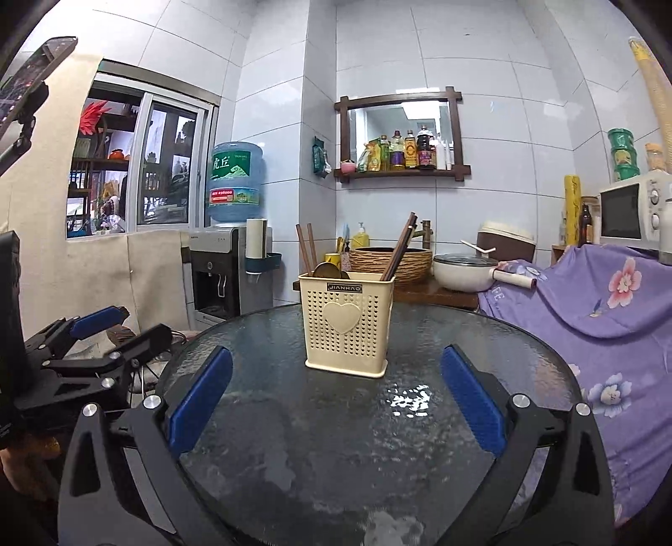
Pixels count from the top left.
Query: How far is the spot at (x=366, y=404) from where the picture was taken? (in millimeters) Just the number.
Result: 315
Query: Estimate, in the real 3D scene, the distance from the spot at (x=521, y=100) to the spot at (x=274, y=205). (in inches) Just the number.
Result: 61.3
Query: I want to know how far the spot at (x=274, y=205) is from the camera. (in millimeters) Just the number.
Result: 1234
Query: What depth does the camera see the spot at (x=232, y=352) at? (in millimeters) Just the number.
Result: 460
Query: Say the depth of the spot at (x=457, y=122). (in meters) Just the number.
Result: 1.136
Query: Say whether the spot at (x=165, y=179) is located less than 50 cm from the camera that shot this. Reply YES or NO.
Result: NO
